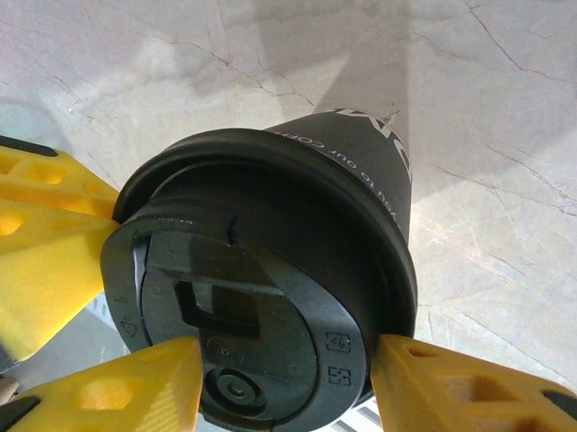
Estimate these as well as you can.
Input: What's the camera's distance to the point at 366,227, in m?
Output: 0.083
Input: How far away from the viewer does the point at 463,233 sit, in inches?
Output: 7.2
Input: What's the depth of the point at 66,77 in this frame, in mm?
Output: 245
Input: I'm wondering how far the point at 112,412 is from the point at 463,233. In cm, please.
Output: 17.1
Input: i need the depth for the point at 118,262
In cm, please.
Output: 9.0
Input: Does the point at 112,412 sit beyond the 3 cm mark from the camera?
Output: yes
